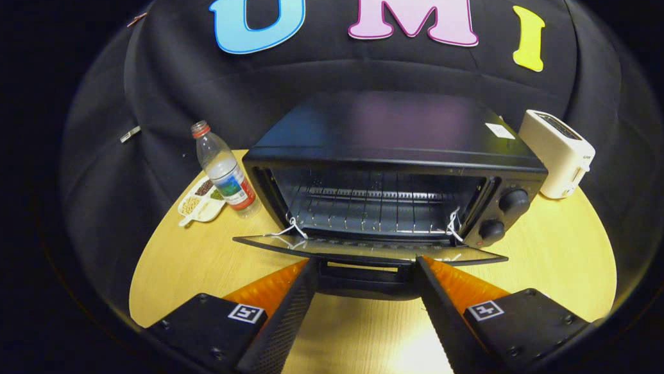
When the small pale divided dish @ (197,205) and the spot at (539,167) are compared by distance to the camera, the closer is the spot at (539,167).
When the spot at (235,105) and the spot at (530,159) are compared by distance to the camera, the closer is the spot at (530,159).
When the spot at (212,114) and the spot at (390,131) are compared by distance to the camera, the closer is the spot at (390,131).
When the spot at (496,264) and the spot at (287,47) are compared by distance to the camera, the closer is the spot at (496,264).
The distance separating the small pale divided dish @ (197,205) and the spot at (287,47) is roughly 53.3 centimeters.
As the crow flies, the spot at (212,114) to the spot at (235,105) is 12.5 centimeters.
